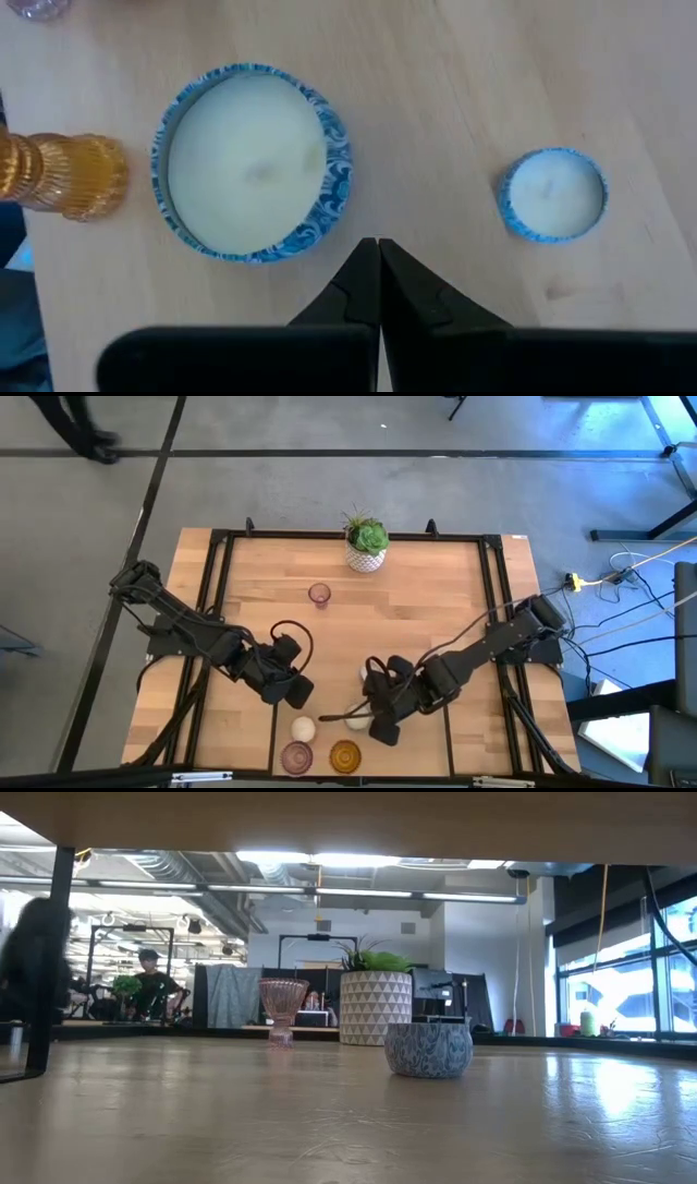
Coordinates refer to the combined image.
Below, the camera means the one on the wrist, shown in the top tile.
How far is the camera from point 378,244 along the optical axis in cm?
10.0

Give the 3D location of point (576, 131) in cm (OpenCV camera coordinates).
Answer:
(16.6, -4.6, 25.3)

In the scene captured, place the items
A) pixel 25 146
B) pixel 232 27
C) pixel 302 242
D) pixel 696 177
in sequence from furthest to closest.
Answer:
pixel 696 177, pixel 232 27, pixel 25 146, pixel 302 242

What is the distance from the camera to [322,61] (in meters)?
0.137

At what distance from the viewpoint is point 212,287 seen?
139mm

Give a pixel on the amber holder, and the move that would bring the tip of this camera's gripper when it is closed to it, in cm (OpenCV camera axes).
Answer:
[60,173], offset (-11.7, -2.7, 2.1)

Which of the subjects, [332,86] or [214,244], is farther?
[332,86]

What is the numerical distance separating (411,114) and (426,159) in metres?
0.017

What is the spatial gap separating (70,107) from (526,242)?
282 millimetres

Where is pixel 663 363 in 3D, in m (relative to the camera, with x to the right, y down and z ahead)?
(0.032, 0.017, 0.036)

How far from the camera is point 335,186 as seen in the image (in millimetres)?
97

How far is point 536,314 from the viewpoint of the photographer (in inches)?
9.80

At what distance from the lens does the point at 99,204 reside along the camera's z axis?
145mm

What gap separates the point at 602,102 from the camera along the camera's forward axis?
9.89 inches

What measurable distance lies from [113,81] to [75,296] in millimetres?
95

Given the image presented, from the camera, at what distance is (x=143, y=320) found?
0.471 ft

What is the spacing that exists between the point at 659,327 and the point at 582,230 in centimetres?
9.3

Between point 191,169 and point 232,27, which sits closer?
point 191,169
